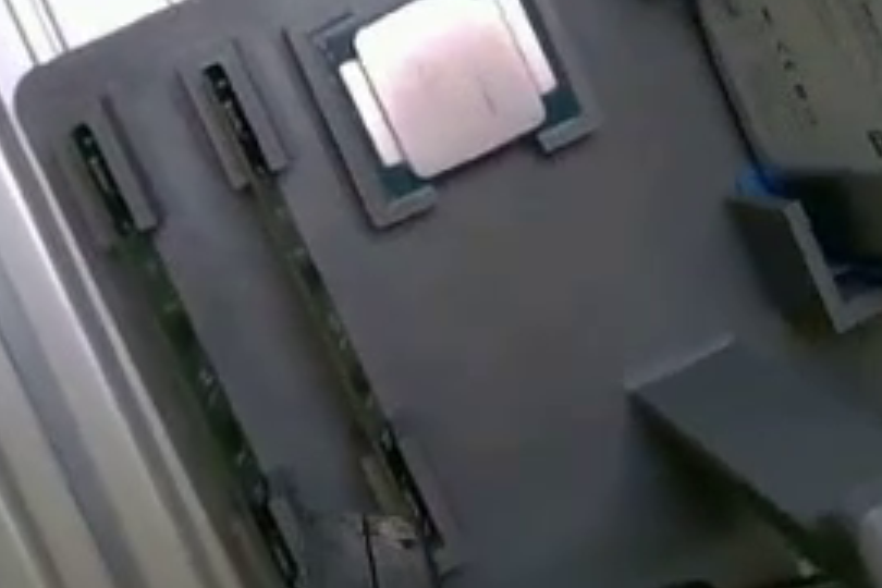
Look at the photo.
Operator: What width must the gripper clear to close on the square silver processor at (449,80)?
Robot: 4.9 centimeters or so.
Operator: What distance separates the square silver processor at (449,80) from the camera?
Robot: Its depth is about 32.3 centimeters.
